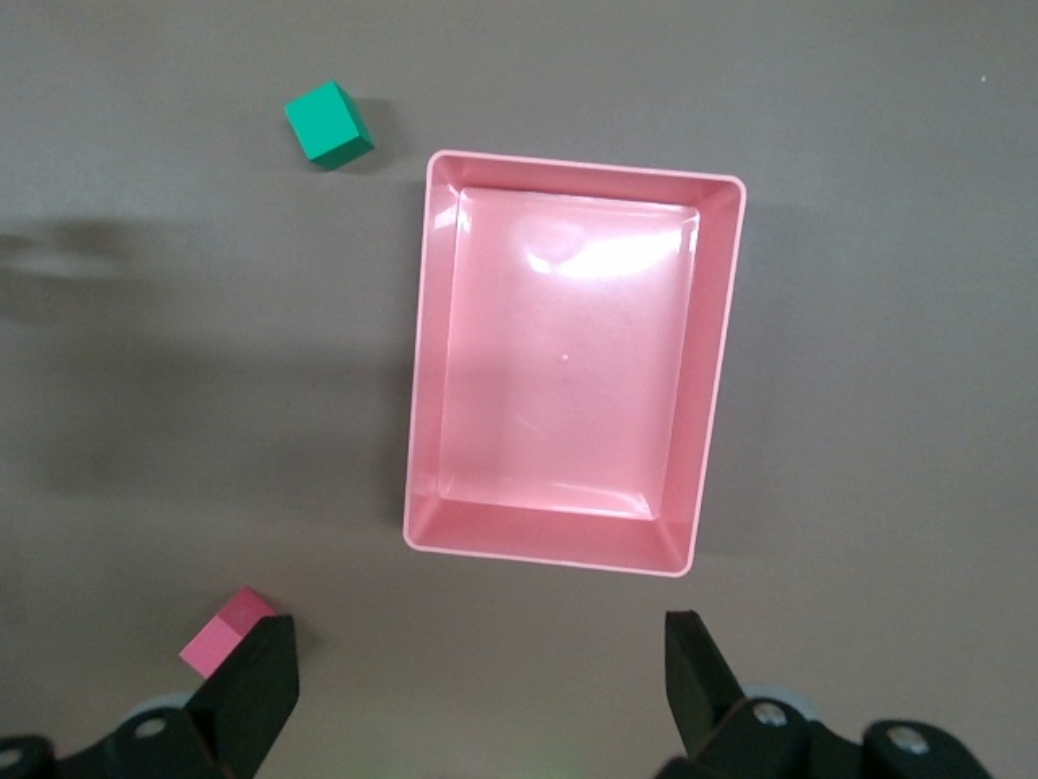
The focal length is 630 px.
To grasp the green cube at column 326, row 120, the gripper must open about 0.056 metres.
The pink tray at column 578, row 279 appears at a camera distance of 0.577 metres.
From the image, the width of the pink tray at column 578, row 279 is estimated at 0.243 metres.
